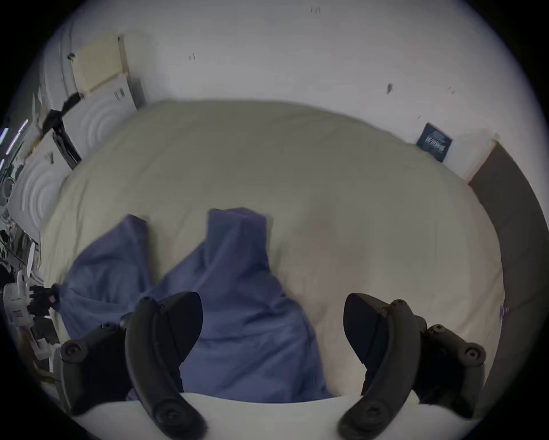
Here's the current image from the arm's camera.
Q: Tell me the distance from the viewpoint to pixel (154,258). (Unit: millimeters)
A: Around 200 mm
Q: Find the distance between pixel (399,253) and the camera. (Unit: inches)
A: Around 8.4 in
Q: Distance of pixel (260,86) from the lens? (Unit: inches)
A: Around 23.2 in
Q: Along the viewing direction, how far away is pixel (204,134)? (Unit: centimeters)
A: Around 39.2 cm
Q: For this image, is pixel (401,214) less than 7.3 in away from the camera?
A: No
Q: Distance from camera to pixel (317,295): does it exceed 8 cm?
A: Yes
